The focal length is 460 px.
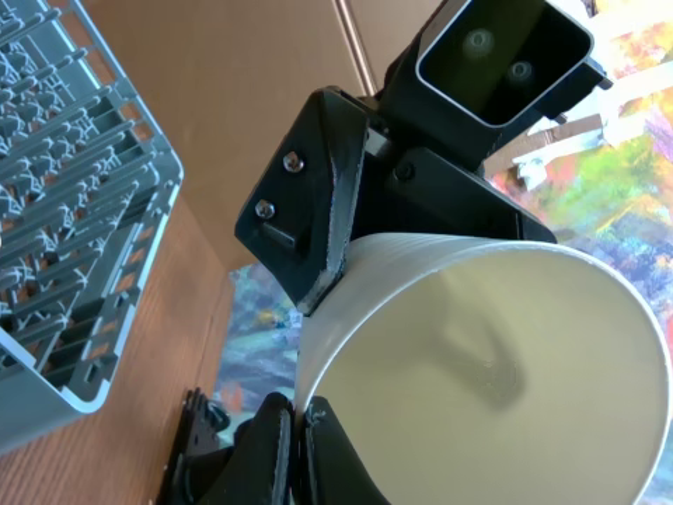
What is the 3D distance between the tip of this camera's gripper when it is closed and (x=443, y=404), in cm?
5.6

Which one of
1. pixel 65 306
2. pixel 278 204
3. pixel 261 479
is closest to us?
pixel 261 479

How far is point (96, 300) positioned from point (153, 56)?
22.12 inches

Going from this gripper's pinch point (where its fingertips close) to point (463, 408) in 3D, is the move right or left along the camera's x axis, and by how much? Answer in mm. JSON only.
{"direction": "right", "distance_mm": 45}

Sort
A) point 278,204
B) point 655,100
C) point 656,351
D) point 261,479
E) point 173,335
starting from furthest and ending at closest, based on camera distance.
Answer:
point 655,100
point 173,335
point 278,204
point 656,351
point 261,479

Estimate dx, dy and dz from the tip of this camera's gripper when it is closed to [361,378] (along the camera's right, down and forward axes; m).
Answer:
(0.016, 0.003, 0.040)

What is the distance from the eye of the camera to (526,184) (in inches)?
39.53

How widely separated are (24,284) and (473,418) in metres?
0.467

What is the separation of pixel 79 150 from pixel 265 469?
0.661 metres

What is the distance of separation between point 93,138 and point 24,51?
5.44 inches

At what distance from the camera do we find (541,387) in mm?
125

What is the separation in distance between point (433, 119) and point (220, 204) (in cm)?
82.6

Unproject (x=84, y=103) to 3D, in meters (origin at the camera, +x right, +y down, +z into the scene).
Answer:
(-0.350, -0.208, 0.603)

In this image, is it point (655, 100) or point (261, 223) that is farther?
point (655, 100)

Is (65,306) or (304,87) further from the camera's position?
(304,87)

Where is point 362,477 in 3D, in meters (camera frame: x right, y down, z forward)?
(0.003, 0.030, 0.061)

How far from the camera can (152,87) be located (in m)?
0.842

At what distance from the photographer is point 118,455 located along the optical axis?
1.558 ft

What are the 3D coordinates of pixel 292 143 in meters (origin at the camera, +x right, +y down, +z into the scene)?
(-0.016, -0.038, 0.158)

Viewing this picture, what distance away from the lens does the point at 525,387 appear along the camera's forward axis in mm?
128

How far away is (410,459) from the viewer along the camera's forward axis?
0.126 m

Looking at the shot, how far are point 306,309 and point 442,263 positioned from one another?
0.045m

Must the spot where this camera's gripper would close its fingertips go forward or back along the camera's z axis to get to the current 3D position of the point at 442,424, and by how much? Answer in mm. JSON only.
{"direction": "forward", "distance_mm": 35}

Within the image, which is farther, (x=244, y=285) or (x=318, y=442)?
(x=244, y=285)

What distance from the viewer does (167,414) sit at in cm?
58.6

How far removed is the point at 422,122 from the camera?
181 millimetres

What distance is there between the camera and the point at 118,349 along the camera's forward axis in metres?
0.385
